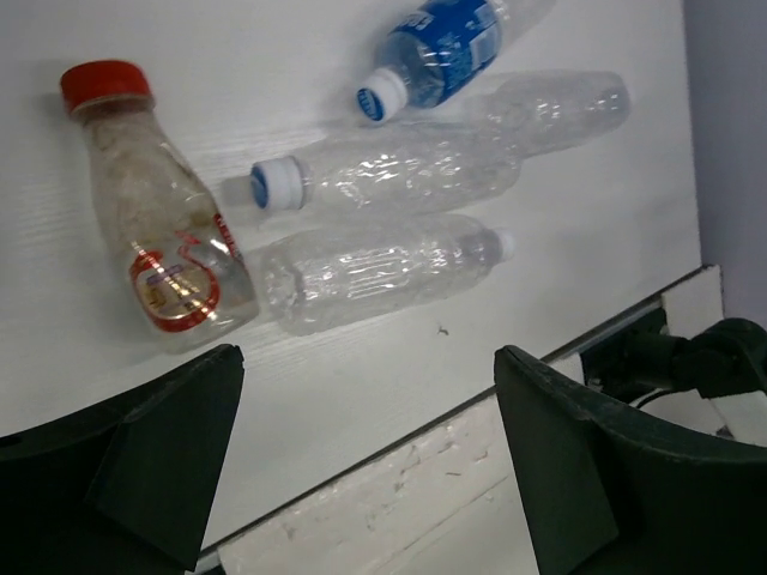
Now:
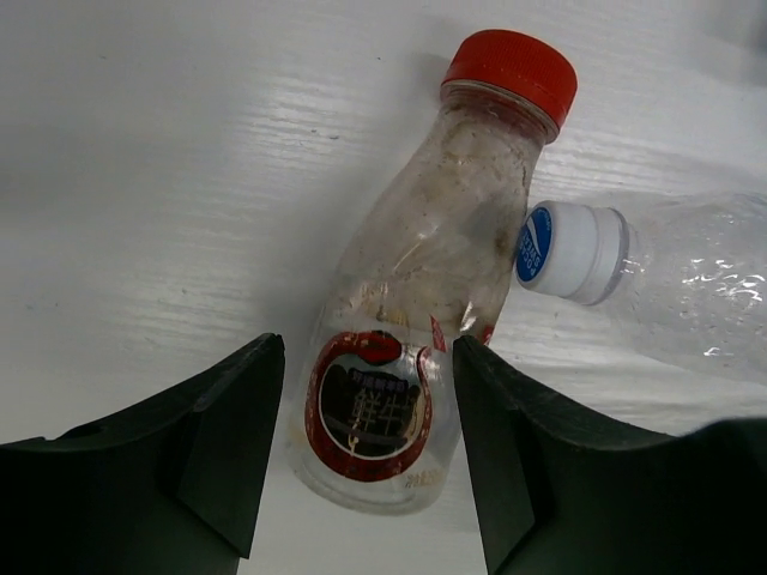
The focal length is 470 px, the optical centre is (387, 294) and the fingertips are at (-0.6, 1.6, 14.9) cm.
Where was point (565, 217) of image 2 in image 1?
[267, 168]
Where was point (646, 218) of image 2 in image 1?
[309, 155]
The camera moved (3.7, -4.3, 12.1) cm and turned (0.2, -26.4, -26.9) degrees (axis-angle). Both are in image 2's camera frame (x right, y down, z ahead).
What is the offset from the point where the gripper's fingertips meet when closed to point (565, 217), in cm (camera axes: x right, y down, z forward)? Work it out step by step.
Same point in image 1: (267, 168)
Lens distortion: small
Corrected for the turn = (267, 168) rotated by (-0.2, 26.4, 26.9) degrees = (551, 177)
Shift in y = 177 - 217 = -40 px
Pixels from centre = 177 - 294 = -117 px
Depth = (focal length * move down - pixels from centre * move ahead) / shift = (470 * (-4.3) - (-117) * 12.1) / (-40) = (-2021 - (-1415.7)) / (-40) = -605.3 / (-40) = 15.1 cm
Right of the camera = (x - centre x) * depth / focal length = (565 - 387) * 15.1 / 470 = 5.7 cm
Down from the camera = (y - centre y) * depth / focal length = (217 - 294) * 15.1 / 470 = -2.5 cm
From the fingertips = (right, down, depth) - fingertips = (5.7, -2.5, 15.1) - (-0.6, 1.6, 14.9) = (6.3, -4.1, 0.2) cm
Between the fingers? no
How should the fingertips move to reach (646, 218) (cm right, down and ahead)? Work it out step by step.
Same point in image 1: (309, 155)
Lens distortion: too large to triangulate
Depth by eye ~ 17.8 cm
Right of the camera = (x - centre x) * depth / focal length = (646 - 387) * 17.8 / 470 = 9.8 cm
Down from the camera = (y - centre y) * depth / focal length = (218 - 294) * 17.8 / 470 = -2.9 cm
From the fingertips = (right, down, depth) - fingertips = (9.8, -2.9, 17.8) - (-0.6, 1.6, 14.9) = (10.4, -4.5, 2.9) cm
Between the fingers? no
